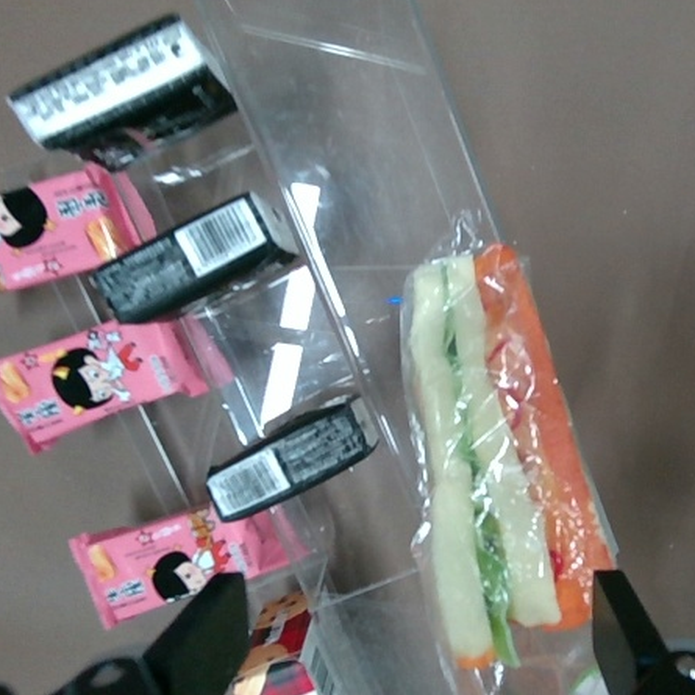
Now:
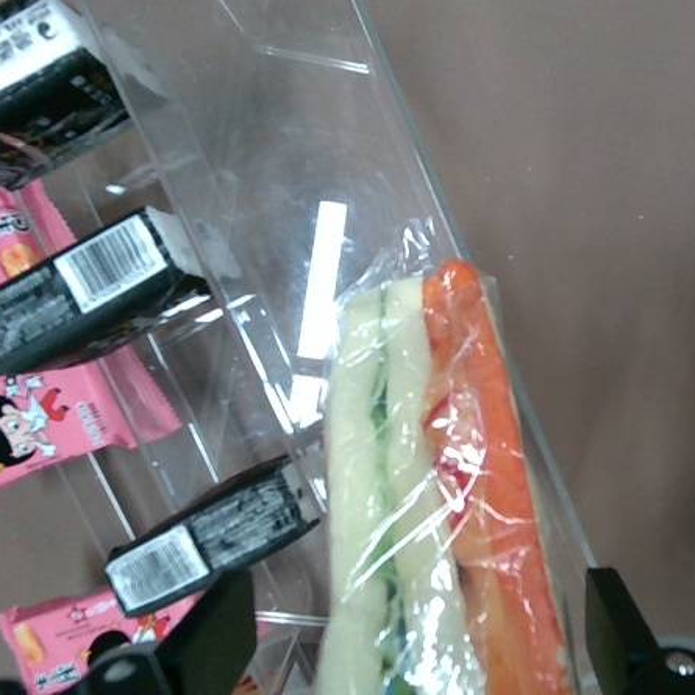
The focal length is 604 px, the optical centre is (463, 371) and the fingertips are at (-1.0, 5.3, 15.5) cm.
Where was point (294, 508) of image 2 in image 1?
[360, 435]
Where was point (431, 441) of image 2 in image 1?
[493, 372]
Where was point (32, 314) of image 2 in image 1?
[155, 276]
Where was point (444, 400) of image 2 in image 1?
[500, 344]
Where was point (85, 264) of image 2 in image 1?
[199, 237]
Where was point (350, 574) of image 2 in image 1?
[443, 459]
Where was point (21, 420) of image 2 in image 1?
[100, 370]
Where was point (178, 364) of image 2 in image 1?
[227, 327]
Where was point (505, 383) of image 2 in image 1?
[542, 334]
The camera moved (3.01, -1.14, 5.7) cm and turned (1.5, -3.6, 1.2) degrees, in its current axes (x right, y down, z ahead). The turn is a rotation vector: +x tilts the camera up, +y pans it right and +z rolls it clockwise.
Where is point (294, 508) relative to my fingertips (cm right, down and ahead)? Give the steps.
Match in image 1: (360, 435)
Lens distortion: small
Corrected for the turn = (360, 435) rotated by (-1.5, 3.6, -1.2) degrees = (400, 452)
Shift in x = 400 - 294 = 106 px
Pixels from centre = 400 - 463 = -63 px
Depth = (focal length * move right - pixels from centre * move ahead) / shift = (604 * 3.01 - (-63) * 5.7) / 106 = (1818.04 - (-359.1)) / 106 = 2177.14 / 106 = 20.5 cm
Right of the camera = (x - centre x) * depth / focal length = (294 - 463) * 20.5 / 604 = -5.7 cm
Down from the camera = (y - centre y) * depth / focal length = (508 - 371) * 20.5 / 604 = 4.6 cm
From the fingertips = (right, down, depth) - fingertips = (-5.7, 4.6, 20.5) - (-1.0, 5.3, 15.5) = (-4.7, -0.7, 5.0) cm
Between the fingers? no
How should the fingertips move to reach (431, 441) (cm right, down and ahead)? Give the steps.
Match in image 1: (493, 372)
Lens distortion: small
Corrected for the turn = (493, 372) rotated by (-1.5, 3.6, -1.2) degrees = (531, 387)
Shift in x = 531 - 431 = 100 px
Pixels from centre = 531 - 463 = 68 px
Depth = (focal length * move right - pixels from centre * move ahead) / shift = (604 * 3.01 - 68 * 5.7) / 100 = (1818.04 - 387.6) / 100 = 1430.44 / 100 = 14.3 cm
Right of the camera = (x - centre x) * depth / focal length = (431 - 463) * 14.3 / 604 = -0.8 cm
Down from the camera = (y - centre y) * depth / focal length = (441 - 371) * 14.3 / 604 = 1.7 cm
From the fingertips = (right, down, depth) - fingertips = (-0.8, 1.7, 14.3) - (-1.0, 5.3, 15.5) = (0.2, -3.6, -1.2) cm
Between the fingers? no
